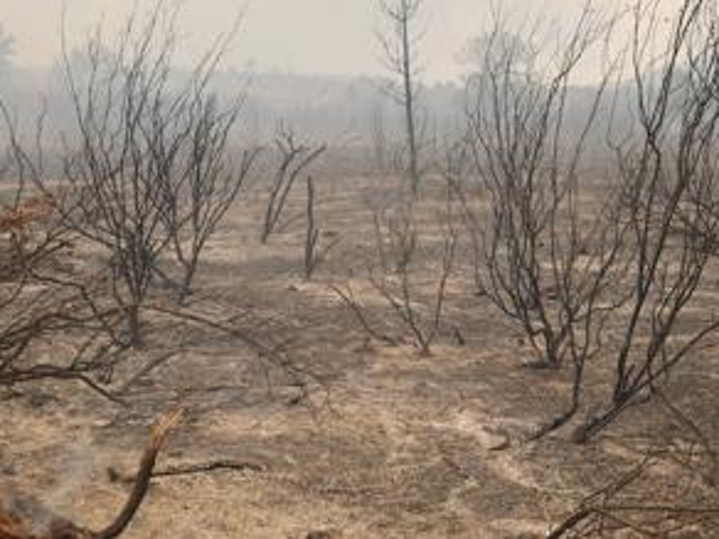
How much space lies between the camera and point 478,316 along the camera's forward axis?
23.2 ft

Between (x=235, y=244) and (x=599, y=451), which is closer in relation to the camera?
(x=599, y=451)

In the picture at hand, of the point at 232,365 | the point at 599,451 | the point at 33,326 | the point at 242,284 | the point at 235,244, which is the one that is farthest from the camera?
the point at 235,244

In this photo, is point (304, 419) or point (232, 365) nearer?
point (304, 419)

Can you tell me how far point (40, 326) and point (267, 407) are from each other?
1.74m

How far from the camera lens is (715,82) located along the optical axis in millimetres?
3790

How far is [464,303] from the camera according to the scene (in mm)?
7509

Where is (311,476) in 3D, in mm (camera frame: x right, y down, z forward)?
(-221, 1019, 4133)

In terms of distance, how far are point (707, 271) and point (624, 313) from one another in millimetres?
2252

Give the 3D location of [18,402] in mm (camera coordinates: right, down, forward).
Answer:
(-2019, 792, 5228)

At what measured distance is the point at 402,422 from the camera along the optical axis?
479cm

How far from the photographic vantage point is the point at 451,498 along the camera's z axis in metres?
3.82

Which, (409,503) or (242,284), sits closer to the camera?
(409,503)

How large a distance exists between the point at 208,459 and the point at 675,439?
248 cm

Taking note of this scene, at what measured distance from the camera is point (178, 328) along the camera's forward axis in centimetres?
685

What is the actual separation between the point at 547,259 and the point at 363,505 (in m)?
5.95

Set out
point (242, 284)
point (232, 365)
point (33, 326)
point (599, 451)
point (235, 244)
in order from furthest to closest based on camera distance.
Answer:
point (235, 244) → point (242, 284) → point (232, 365) → point (599, 451) → point (33, 326)

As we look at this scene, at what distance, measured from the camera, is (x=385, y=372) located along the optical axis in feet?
18.6

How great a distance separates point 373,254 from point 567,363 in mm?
4537

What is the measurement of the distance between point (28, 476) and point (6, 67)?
3368 inches

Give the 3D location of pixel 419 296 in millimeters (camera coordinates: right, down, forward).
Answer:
(591, 255, 7736)

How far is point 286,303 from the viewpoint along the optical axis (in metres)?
7.72

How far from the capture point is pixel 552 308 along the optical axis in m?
7.13
